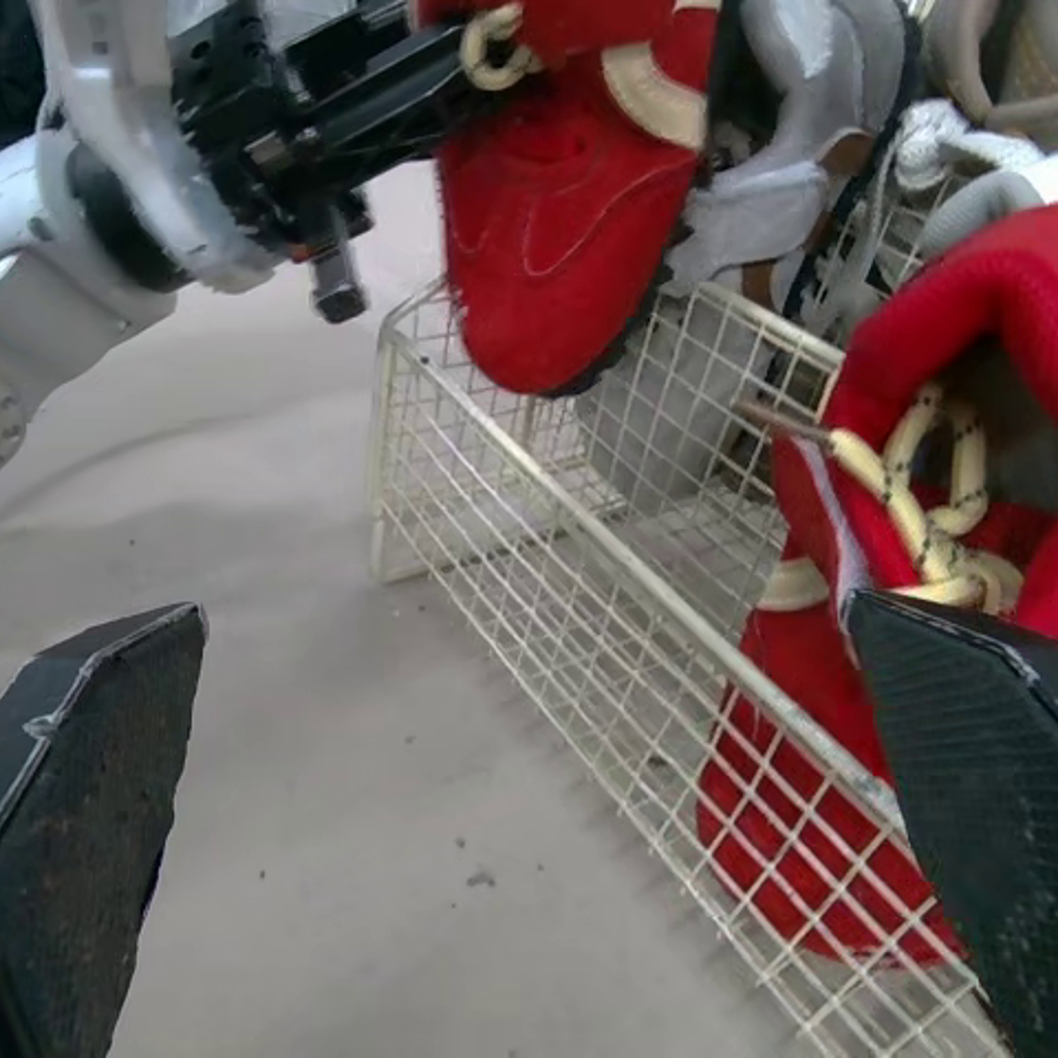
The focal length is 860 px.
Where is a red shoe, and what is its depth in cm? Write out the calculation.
Position in the image: (565, 188)
Endpoints: (548, 392), (580, 57)
Apparent size = sqrt((580 - 548)^2 + (392 - 57)^2) = 337 px
Actual size: about 8.1 cm
Distance from the camera = focal length * actual size / apparent size = 860 * 8.1 / 337 = 20.7 cm
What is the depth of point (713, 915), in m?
0.22
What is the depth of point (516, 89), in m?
0.19
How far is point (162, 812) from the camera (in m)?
0.09
